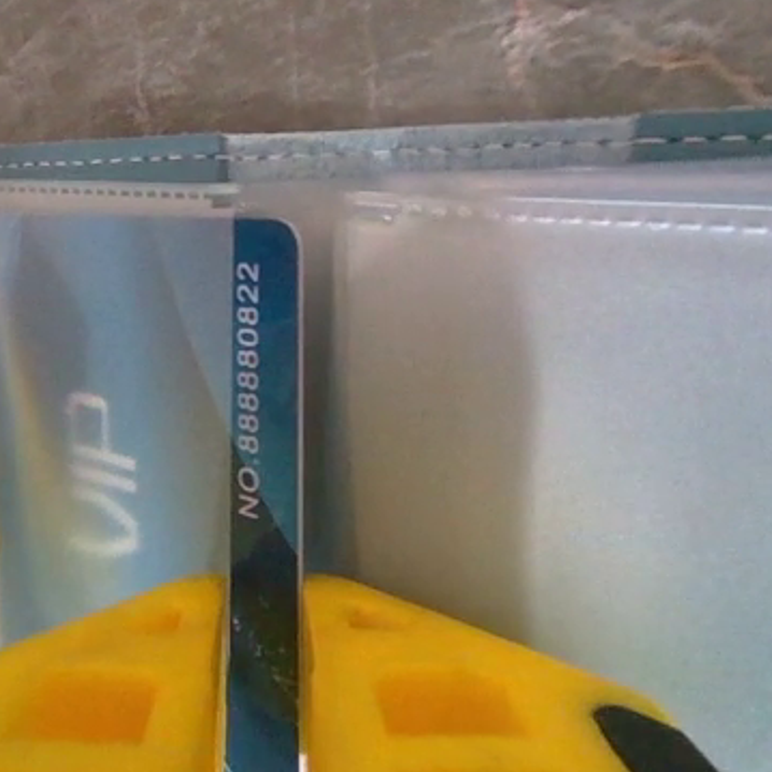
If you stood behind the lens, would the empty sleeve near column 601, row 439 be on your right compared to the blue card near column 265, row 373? Yes.
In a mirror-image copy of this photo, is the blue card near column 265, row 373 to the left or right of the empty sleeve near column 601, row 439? Right.
